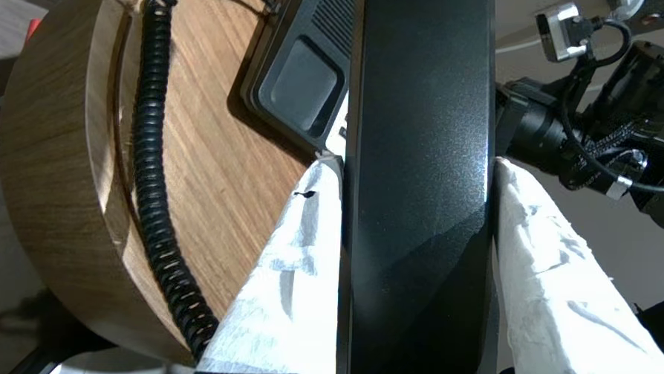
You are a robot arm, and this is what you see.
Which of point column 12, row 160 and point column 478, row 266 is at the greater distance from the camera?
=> point column 12, row 160
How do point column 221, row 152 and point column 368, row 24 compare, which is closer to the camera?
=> point column 368, row 24
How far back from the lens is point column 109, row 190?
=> 27.4 centimetres
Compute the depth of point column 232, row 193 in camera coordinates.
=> 33.8 centimetres
